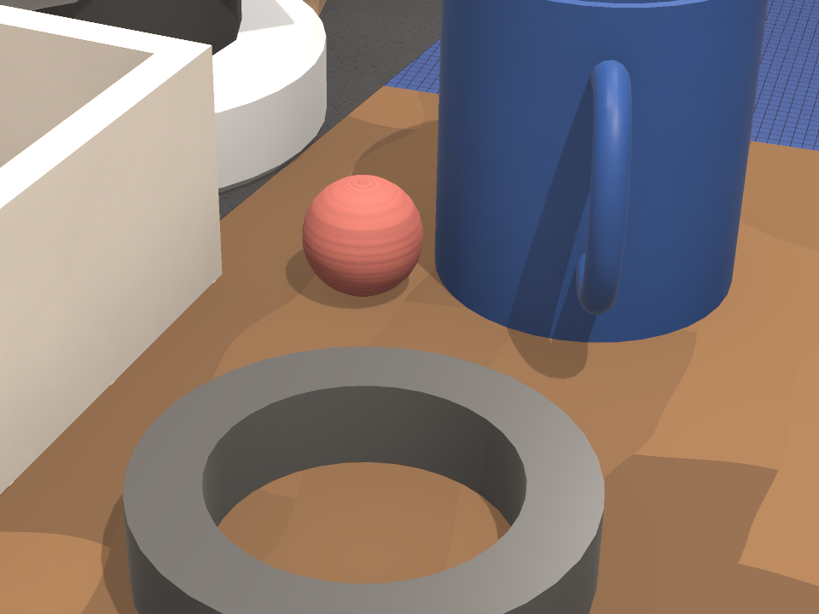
Give me the range from the camera to the mug at (542, 160). (Unit: centimeters) Roughly is fine.
49

Give me the range from the camera to the ball at (363, 235). (Unit: centimeters) Roughly is fine.
51

Give me the range from the camera to pixel (211, 583). (Unit: centimeters) Roughly is fine.
39

Give me the range from the camera to pixel (723, 437). (Unit: centimeters) Roughly is fine.
48

